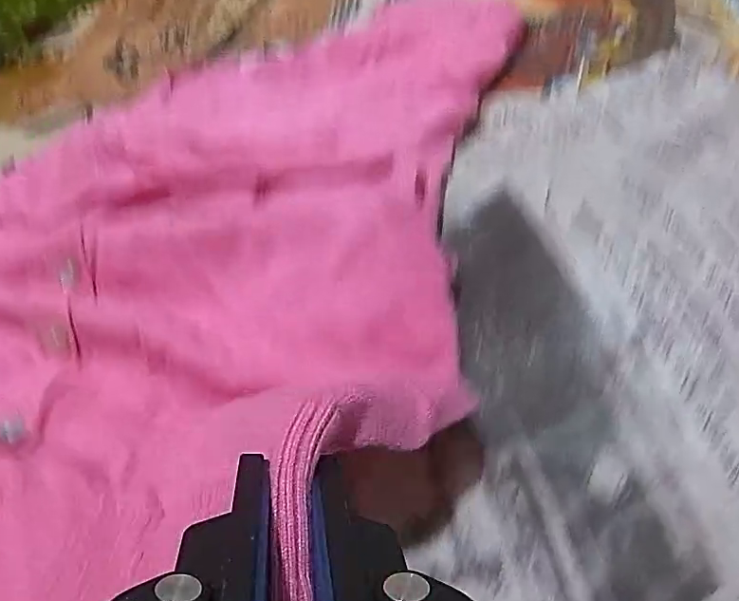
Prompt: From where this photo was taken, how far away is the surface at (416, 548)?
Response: 16.4 cm.

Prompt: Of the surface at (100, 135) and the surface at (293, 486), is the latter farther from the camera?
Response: No.

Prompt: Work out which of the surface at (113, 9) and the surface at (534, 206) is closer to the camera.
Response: The surface at (534, 206).

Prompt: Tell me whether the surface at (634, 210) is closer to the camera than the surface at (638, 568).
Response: No.

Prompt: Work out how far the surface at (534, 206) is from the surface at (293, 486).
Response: 15.8 cm.

